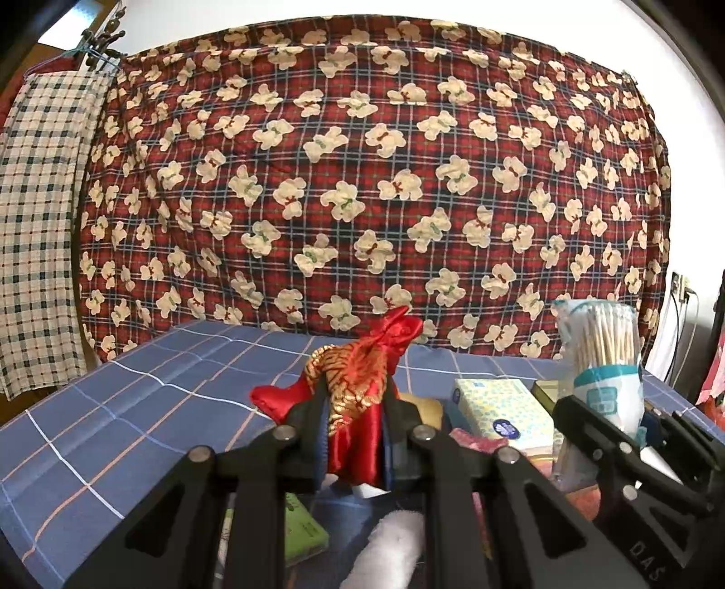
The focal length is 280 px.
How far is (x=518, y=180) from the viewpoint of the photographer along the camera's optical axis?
0.411m

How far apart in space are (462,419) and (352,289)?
305mm

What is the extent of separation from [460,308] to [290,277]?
32.0 cm

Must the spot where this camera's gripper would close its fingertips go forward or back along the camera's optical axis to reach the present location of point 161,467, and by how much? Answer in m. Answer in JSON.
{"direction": "forward", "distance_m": 0.034}

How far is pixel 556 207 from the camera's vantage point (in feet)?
1.396

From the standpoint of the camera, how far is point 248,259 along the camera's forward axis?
48.8 cm

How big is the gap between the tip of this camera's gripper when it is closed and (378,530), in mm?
108

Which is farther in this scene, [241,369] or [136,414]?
[241,369]

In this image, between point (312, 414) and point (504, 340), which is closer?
point (312, 414)

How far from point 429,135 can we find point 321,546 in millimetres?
560

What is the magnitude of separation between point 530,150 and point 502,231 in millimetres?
184

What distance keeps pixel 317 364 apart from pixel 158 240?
25.12 inches

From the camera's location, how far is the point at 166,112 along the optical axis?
410 mm

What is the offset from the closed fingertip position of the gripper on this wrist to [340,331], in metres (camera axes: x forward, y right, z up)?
(0.394, -0.026, -0.006)

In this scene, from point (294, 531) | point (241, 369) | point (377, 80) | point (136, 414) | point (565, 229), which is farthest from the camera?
point (565, 229)

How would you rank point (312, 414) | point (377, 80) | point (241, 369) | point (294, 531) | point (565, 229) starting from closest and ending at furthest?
1. point (312, 414)
2. point (294, 531)
3. point (241, 369)
4. point (377, 80)
5. point (565, 229)

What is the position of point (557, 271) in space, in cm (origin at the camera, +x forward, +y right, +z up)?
(46.7, 42.7, 8.2)

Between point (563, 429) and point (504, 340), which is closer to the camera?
point (563, 429)

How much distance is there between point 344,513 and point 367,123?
553mm

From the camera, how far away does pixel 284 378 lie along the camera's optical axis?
1.146 feet

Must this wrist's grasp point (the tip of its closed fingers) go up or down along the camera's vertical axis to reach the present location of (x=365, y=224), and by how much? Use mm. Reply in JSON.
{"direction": "up", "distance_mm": 180}

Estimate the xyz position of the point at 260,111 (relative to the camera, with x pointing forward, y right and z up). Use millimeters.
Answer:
(423, -187, 394)

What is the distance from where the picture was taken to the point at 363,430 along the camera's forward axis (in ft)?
0.279

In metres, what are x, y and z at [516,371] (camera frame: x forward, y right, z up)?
(0.438, 0.297, -0.113)

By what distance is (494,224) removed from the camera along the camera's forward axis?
44.4 centimetres

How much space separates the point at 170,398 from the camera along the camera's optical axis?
0.263m

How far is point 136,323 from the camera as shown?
0.569m
